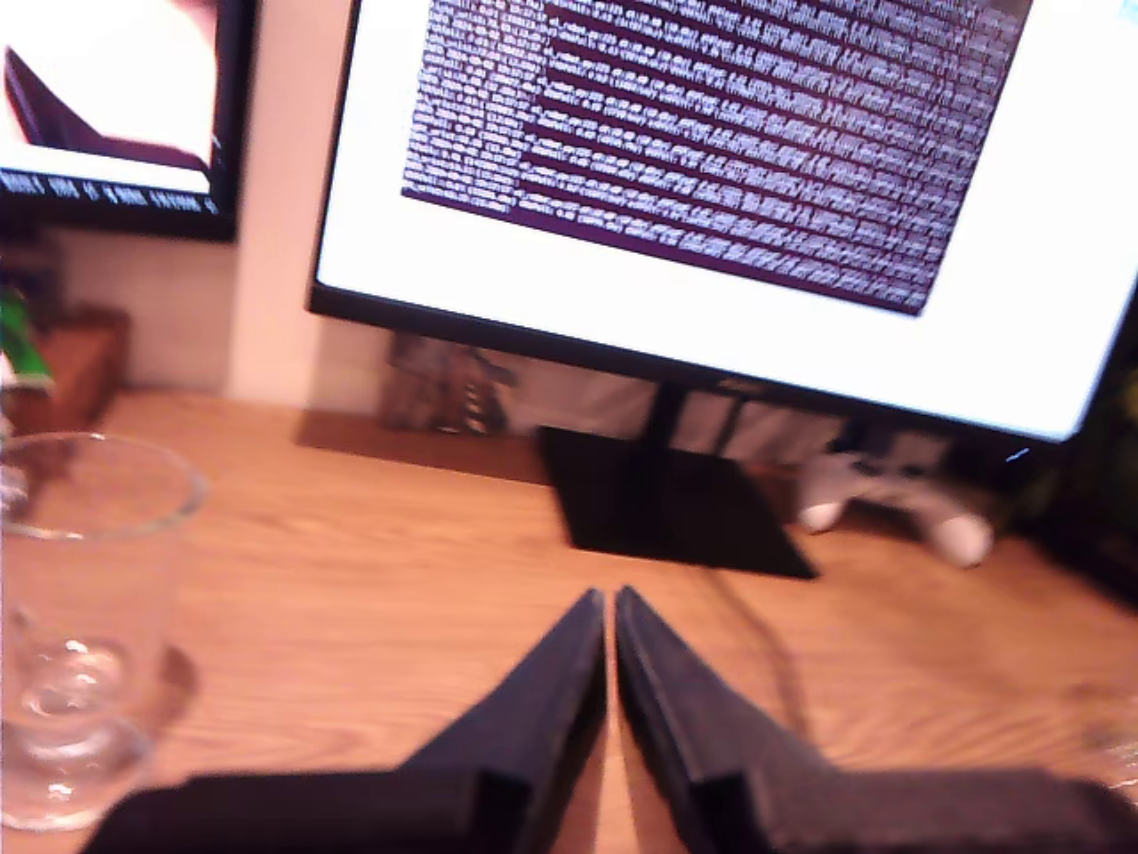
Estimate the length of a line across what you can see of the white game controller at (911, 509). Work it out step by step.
Physical size ≈ 16.5 cm
Edges: (799, 483), (991, 529)
Size in pixels = √((991 − 799)² + (529 − 483)²) = 197 px
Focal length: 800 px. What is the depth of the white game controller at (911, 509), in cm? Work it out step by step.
Depth = focal length × physical size / size in pixels = 800 × 16.5 / 197 = 67.0 cm
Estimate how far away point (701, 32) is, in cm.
44.4
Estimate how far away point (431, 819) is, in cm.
5.4
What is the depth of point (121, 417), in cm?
51.1
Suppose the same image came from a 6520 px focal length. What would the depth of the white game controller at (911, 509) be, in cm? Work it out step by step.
Depth = focal length × physical size / size in pixels = 6520 × 16.5 / 197 = 546.1 cm
